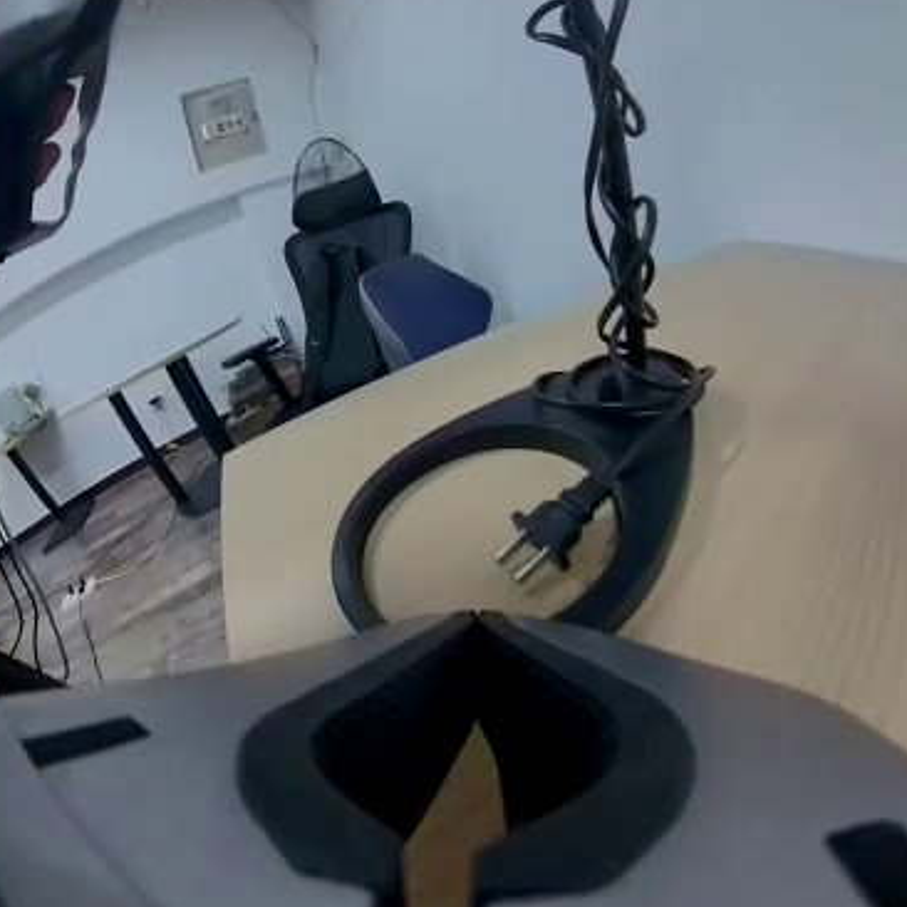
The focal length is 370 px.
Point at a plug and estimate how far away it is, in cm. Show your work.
Location: (558, 521)
Opposite edges: (518, 583), (570, 487)
Size in pixels = √((570 - 518)² + (583 - 487)²) = 109 px
Actual size ≈ 4.2 cm
Distance from the camera = focal length × actual size / size in pixels = 370 × 4.2 / 109 = 14.3 cm
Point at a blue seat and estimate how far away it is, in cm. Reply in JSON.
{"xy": [420, 306], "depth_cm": 81.4}
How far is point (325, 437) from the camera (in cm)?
27.6
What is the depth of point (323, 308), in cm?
113.9
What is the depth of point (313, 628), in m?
0.137
